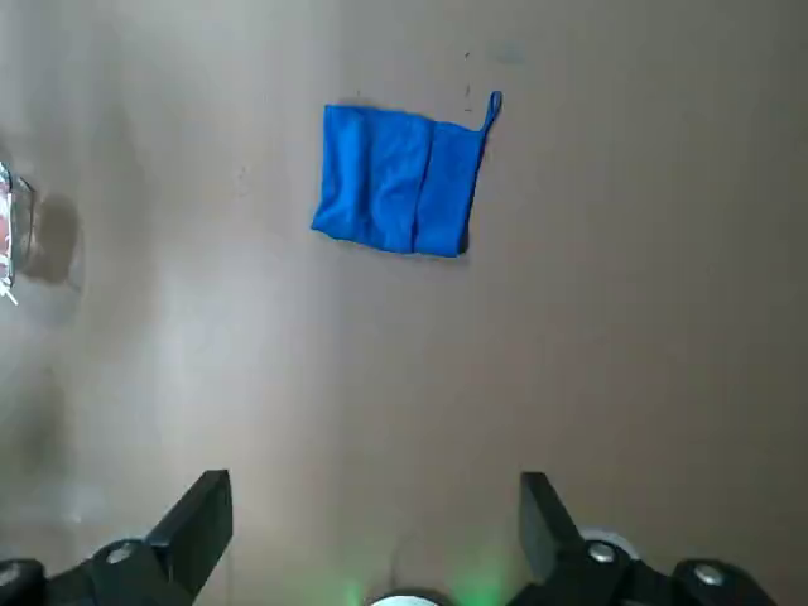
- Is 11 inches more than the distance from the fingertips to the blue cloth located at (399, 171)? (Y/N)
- N
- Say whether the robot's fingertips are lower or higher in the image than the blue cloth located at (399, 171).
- lower
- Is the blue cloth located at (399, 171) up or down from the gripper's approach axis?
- up
